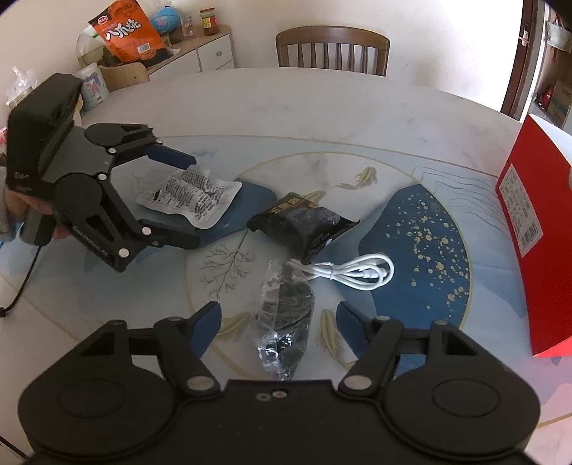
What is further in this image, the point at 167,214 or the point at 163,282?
the point at 167,214

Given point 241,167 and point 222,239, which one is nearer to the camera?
point 222,239

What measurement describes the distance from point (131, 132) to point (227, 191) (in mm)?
126

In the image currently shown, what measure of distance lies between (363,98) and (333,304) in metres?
0.352

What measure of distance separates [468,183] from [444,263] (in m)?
0.130

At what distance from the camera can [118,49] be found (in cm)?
51.7

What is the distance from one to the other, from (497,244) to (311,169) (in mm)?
210

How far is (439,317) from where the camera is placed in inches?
6.51

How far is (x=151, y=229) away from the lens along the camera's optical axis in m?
0.187

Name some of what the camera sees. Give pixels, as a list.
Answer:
- clear bag (284,311)

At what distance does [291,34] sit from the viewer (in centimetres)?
78.5

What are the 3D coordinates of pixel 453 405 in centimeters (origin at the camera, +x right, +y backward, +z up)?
(3.7, -4.0, -3.5)

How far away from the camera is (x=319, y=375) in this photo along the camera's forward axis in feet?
0.499

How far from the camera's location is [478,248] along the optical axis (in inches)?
7.72

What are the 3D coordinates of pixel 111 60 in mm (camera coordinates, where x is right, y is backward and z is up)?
(-545, -567, 588)

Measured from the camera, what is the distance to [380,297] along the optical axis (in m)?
0.180

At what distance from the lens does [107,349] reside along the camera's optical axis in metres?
0.067

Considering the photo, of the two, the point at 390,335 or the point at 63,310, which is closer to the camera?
the point at 390,335
